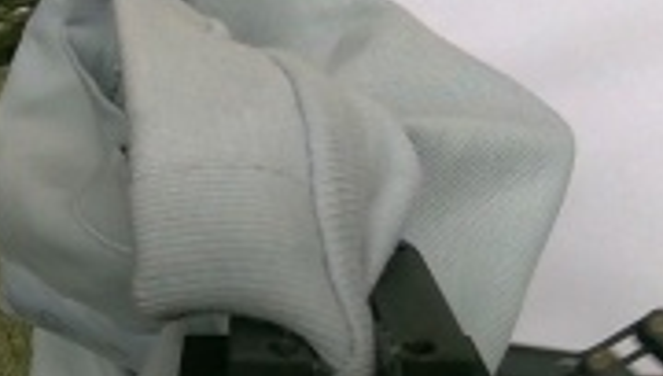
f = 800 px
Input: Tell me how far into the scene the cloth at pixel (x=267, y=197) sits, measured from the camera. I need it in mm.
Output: 92mm from the camera.
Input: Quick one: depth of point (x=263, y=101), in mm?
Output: It's 98mm away.
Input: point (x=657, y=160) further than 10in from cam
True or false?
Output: True.
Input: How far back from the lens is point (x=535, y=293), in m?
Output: Maybe 0.434m.
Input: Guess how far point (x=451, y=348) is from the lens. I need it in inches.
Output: The depth is 3.3in.
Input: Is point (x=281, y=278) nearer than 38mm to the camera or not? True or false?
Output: False.
